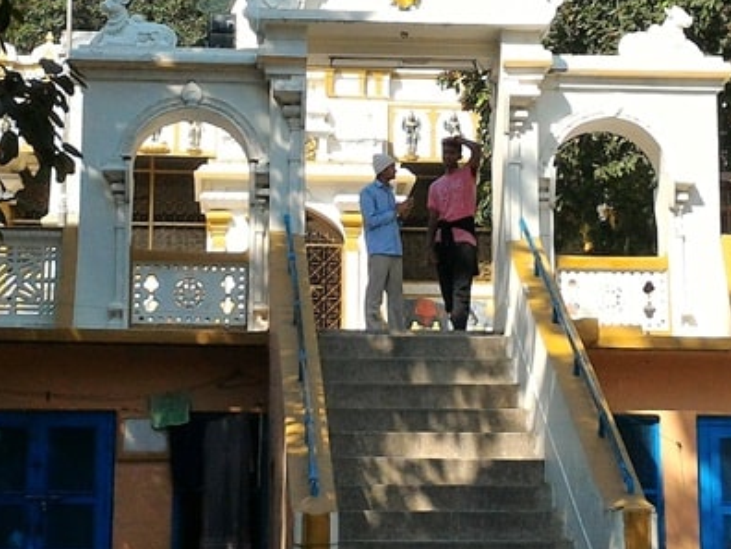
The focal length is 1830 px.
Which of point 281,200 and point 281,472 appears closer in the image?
point 281,472

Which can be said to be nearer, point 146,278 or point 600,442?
point 600,442

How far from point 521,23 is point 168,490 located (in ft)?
15.3

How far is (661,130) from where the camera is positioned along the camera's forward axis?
15081 mm

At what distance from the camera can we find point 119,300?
14.6 metres

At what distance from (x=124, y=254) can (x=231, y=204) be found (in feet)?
36.9

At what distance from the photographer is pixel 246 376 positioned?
48.6ft

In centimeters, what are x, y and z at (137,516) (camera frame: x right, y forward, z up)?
(-181, 1466, -192)

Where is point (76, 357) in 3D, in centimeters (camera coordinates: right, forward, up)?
(-231, 1476, -66)

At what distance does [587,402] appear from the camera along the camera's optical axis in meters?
11.6

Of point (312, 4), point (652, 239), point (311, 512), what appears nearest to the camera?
point (311, 512)

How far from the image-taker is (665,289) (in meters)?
14.9

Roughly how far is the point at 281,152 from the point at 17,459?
3.24m

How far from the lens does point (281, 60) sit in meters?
14.7

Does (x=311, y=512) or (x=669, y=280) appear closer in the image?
(x=311, y=512)

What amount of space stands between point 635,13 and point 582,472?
9.61 metres

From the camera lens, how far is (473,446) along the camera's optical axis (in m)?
12.4

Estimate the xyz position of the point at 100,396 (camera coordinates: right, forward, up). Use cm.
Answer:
(-212, 1478, -97)

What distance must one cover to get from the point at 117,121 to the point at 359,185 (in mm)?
13125

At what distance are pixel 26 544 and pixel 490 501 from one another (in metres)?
4.49

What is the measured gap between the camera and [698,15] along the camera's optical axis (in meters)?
19.5

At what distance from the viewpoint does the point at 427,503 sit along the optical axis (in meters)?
11.8

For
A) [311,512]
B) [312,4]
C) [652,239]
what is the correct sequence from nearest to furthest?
1. [311,512]
2. [312,4]
3. [652,239]
